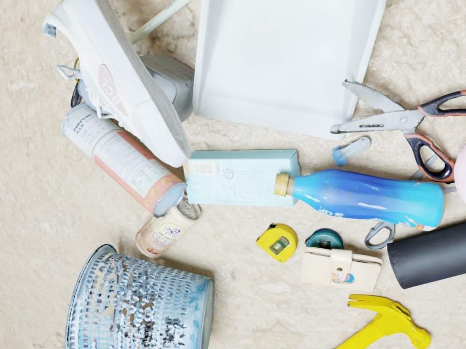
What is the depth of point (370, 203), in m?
0.568
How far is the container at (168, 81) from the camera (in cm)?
63.9
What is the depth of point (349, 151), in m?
0.617
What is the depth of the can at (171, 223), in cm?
74.8
